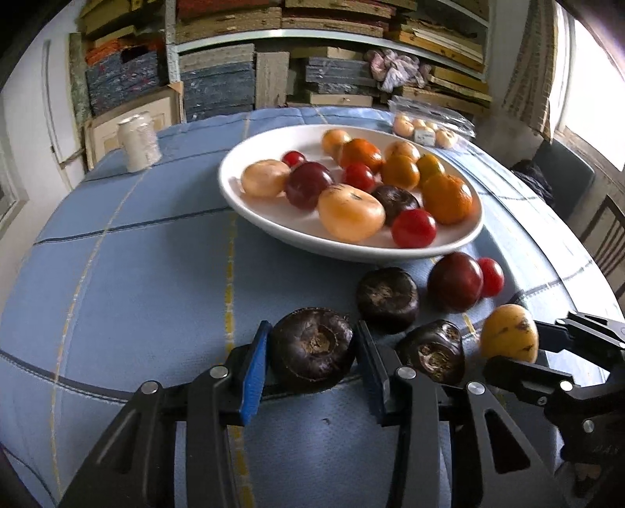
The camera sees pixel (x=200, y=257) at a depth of 174 mm.
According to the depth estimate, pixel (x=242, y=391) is 70 mm from the camera.
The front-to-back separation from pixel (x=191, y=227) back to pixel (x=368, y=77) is 818 mm.
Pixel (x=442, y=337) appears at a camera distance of 115 mm.
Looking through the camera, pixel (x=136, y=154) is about 263 mm away.
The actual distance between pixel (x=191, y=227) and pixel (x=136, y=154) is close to 218 mm.
